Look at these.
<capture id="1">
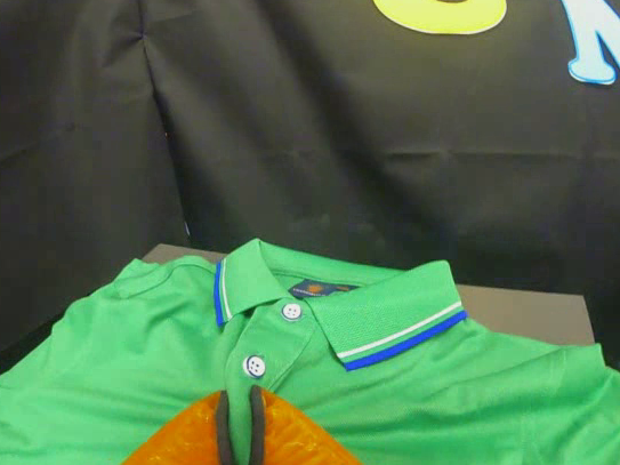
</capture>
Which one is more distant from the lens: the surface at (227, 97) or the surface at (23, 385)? The surface at (227, 97) sits farther back.
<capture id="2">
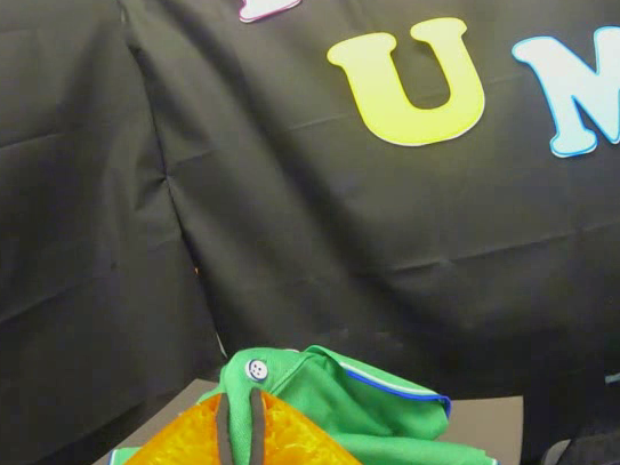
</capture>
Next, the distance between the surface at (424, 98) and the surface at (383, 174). 0.216 m
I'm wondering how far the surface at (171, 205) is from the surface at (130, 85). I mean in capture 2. It comes to 0.366 m.
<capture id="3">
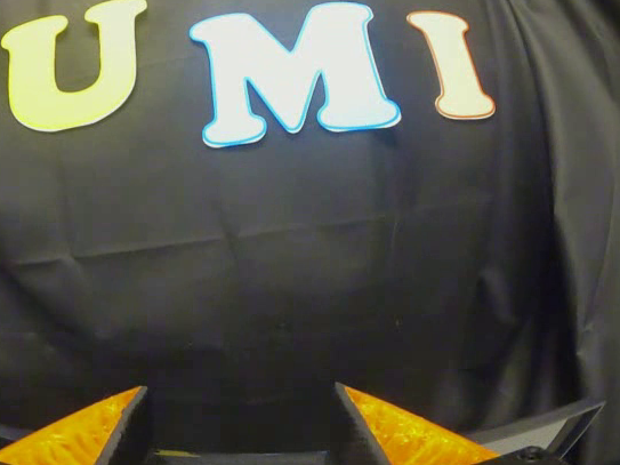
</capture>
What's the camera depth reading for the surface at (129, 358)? Depth: 0.659 m.
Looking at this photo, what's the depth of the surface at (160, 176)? I'd say 0.625 m.
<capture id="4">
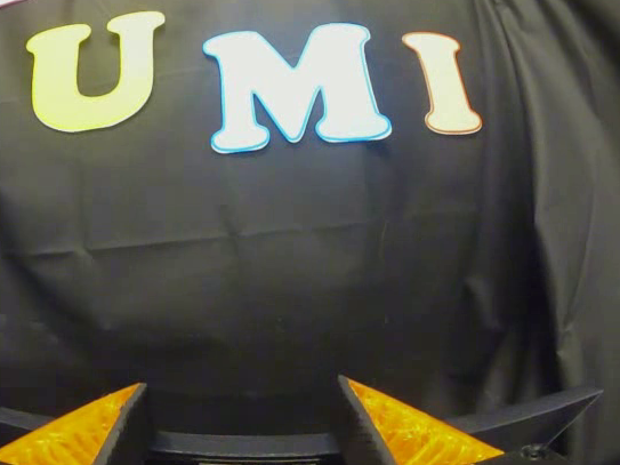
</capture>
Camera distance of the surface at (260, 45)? That's 0.691 m.
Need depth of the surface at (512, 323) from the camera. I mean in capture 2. Estimated at 0.764 m.
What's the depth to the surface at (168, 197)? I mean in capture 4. 0.693 m or so.
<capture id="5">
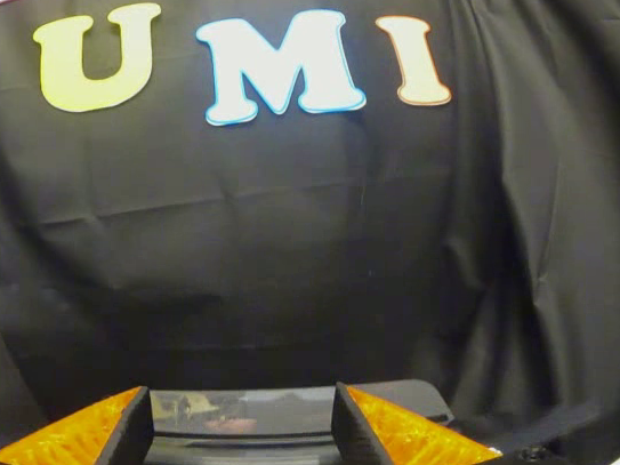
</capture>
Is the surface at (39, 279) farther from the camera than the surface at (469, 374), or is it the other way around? The surface at (469, 374) is more distant.
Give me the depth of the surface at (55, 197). Its depth is about 0.710 m.
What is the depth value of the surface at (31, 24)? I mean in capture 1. The camera is 0.404 m from the surface at (31, 24).
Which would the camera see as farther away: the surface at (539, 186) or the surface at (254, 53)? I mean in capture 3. The surface at (539, 186) is further away.
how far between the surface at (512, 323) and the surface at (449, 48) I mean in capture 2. Just about 0.717 m.
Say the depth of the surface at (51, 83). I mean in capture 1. It's roughly 0.480 m from the lens.
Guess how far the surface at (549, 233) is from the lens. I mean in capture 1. Estimated at 0.710 m.
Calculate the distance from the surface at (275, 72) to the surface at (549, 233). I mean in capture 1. About 0.702 m.
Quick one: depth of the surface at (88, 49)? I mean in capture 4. The depth is 0.627 m.
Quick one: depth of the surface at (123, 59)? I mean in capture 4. About 0.650 m.
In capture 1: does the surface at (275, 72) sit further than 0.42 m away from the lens yes
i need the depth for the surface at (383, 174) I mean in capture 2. Somewhere near 0.805 m.
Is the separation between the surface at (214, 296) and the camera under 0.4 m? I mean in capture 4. no
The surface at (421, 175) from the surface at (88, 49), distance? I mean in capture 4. Best guess: 0.808 m.
